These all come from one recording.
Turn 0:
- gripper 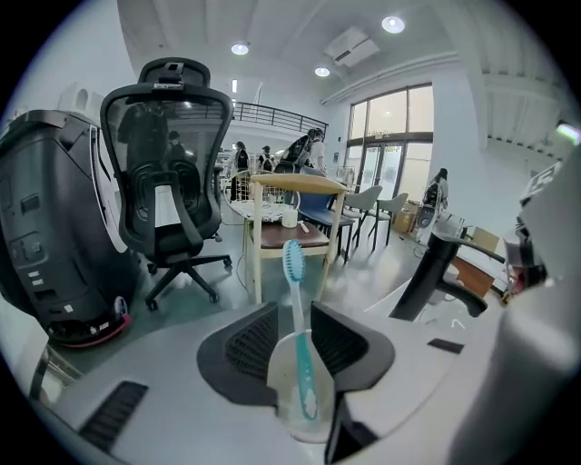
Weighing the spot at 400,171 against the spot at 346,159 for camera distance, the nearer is the spot at 400,171.
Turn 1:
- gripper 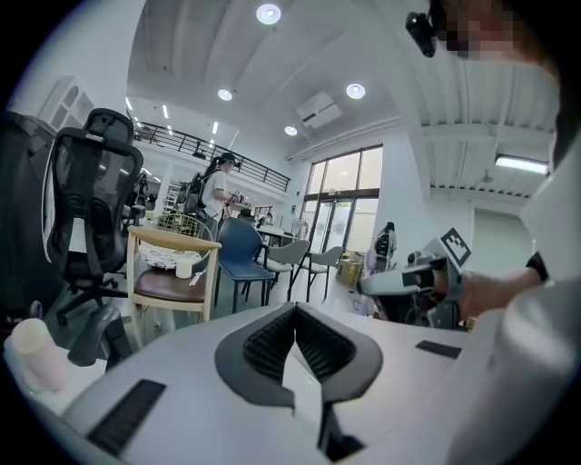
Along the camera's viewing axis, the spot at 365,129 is 3.53 m out.
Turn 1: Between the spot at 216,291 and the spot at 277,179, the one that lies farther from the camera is the spot at 277,179.
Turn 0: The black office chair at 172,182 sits 0.40 m from the camera.
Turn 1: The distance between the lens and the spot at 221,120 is 4.16 m.
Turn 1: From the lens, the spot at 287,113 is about 4.43 m away.
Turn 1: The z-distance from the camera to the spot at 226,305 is 1.11 m.
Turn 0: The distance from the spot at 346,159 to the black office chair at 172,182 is 6.01 m.
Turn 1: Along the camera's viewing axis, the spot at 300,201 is 5.90 m out.
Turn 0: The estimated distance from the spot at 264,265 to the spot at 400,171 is 4.57 m.
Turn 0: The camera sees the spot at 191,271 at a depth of 0.72 m.
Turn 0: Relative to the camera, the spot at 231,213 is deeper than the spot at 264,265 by 1.27 m.
